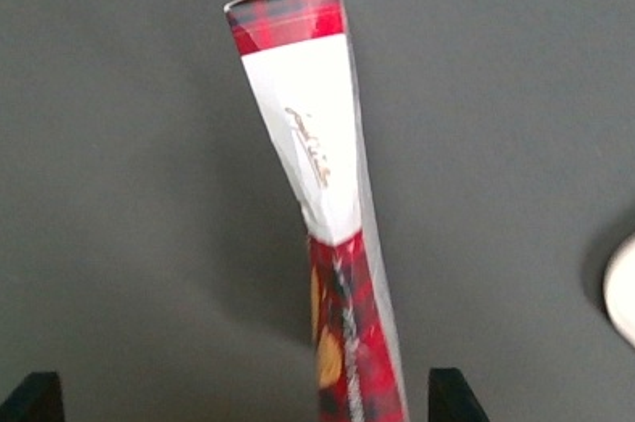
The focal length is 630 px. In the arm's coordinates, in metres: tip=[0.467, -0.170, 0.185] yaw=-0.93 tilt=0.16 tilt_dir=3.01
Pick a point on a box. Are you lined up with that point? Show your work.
Box: pixel (323, 264)
Spot straight below the gripper: (300, 178)
Offset right in the image ≈ 0.018 m
Offset up in the image ≈ -0.003 m
Image right, in the arm's axes = (cos(yaw), sin(yaw)) = (cos(-0.93), sin(-0.93)) = (0.598, -0.802)
Image up, in the arm's axes = (-sin(yaw), cos(yaw)) = (0.802, 0.598)
Move = offset right × image right + offset up × image up = 0.018 × (0.598, -0.802) + (-0.003) × (0.802, 0.598) = (0.008, -0.016) m
New position = tip + move = (0.467, -0.170) + (0.008, -0.016) = (0.475, -0.186) m
Distance to move = √(0.008² + (-0.016)²) = 0.018 m
Lined up (within 0.02 m)? 0.018 < 0.02, so yes
